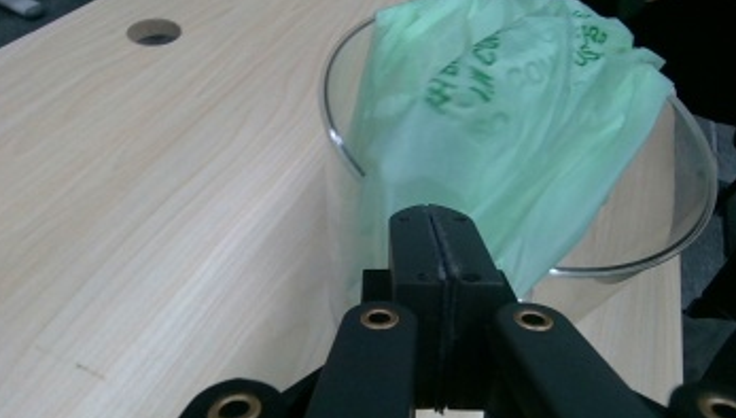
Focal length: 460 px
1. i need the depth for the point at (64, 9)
Approx. 1.641 meters
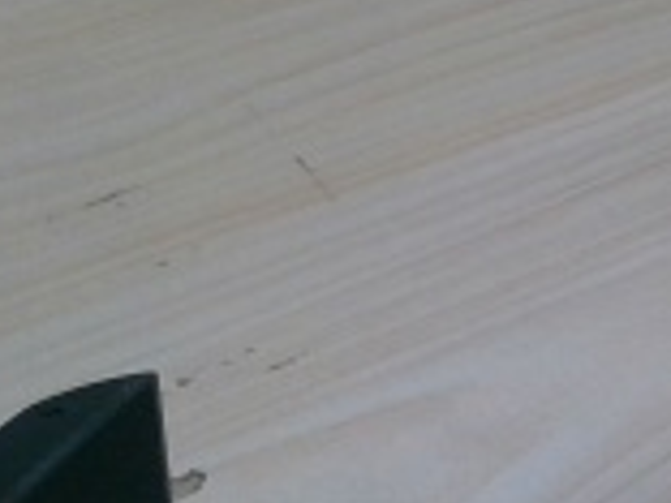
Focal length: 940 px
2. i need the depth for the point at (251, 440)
Approx. 0.182 meters
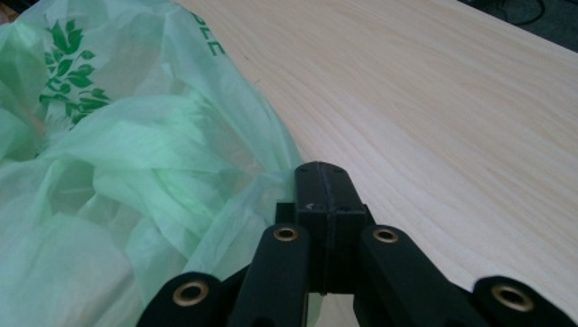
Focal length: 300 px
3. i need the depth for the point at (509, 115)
Approx. 0.269 meters
